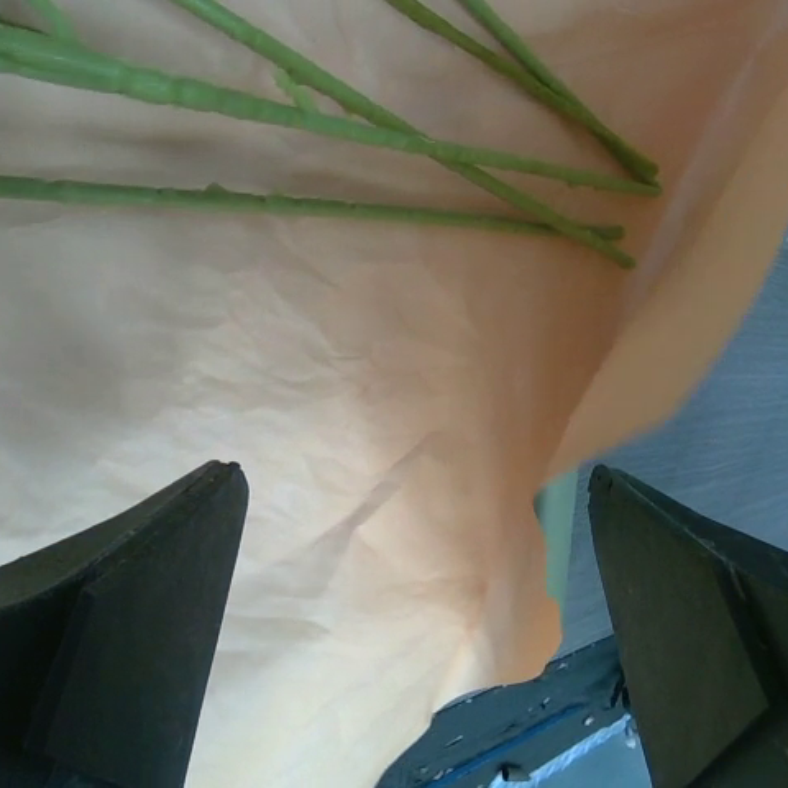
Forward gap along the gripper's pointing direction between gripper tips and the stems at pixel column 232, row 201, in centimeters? 6.6 cm
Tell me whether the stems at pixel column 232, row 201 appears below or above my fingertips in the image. above
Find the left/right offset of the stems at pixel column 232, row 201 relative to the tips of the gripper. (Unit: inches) 1.9 in left
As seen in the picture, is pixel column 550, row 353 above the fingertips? yes
